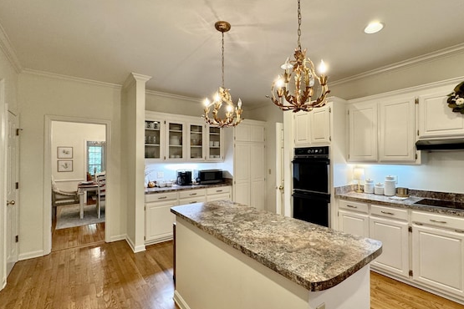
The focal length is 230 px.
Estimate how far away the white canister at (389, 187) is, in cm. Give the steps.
Endpoints: (390, 175), (389, 196)
Physical size ≈ 27.0 cm
Size in the image = √((390 - 389)² + (196 - 175)²) = 21 px
Distance from the camera = focal length · physical size / size in the image = 230 · 27.0 / 21 = 295.7 cm
